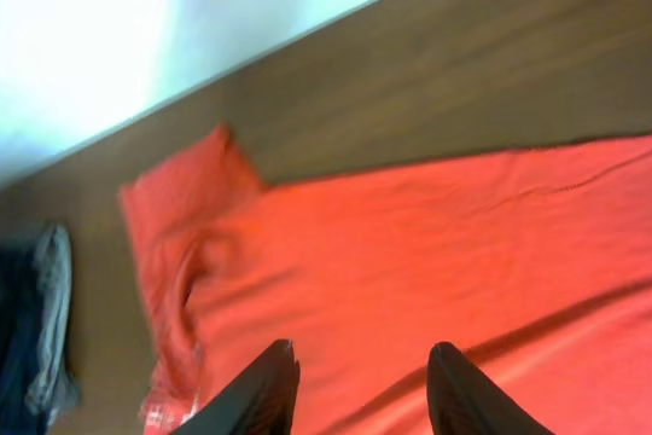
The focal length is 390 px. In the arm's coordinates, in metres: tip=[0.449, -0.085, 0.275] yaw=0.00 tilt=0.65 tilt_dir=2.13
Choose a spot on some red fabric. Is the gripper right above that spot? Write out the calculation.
Red fabric: pixel (553, 257)
Spot straight below the gripper: (480, 289)
Gap right in the picture ≈ 0.062 m
Gap up in the picture ≈ 0.028 m
Picture right, in the arm's axes = (cos(yaw), sin(yaw)) = (cos(0.00), sin(0.00)) = (1.000, 0.000)
Picture up, in the arm's axes = (-sin(yaw), cos(yaw)) = (0.000, 1.000)
Move = gap right × picture right + gap up × picture up = 0.062 × (1.000, 0.000) + 0.028 × (0.000, 1.000) = (0.062, 0.028) m
Target = tip + move = (0.449, -0.085) + (0.062, 0.028) = (0.511, -0.057) m
Distance to move = √(0.062² + 0.028²) = 0.068 m
Lined up (within 0.02 m)? 0.068 ≥ 0.02, so no
